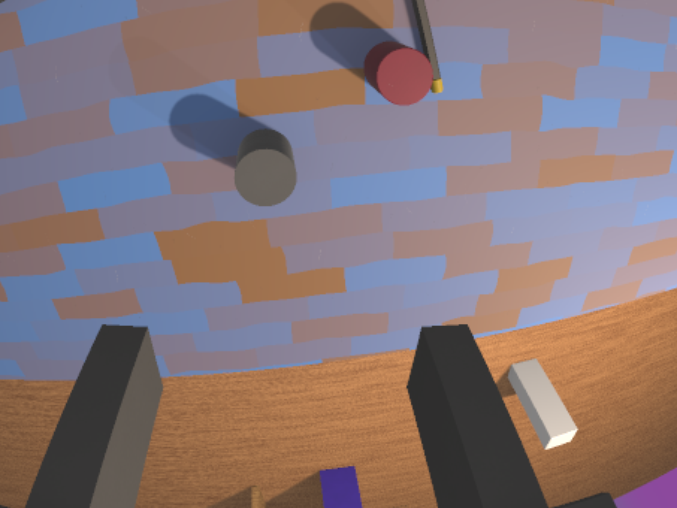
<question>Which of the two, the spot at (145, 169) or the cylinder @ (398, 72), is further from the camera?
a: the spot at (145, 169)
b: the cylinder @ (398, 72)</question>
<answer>a: the spot at (145, 169)</answer>
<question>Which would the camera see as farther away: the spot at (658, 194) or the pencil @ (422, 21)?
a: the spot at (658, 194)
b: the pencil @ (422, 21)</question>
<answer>a: the spot at (658, 194)</answer>
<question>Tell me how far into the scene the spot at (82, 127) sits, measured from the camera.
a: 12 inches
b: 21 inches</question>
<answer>a: 12 inches</answer>
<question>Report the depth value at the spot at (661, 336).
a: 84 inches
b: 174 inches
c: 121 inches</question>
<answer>a: 84 inches</answer>
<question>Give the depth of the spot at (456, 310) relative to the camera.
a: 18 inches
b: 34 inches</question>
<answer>a: 18 inches</answer>
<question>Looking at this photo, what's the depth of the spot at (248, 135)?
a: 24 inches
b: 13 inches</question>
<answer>b: 13 inches</answer>
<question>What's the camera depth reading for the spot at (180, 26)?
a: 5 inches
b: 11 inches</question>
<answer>b: 11 inches</answer>
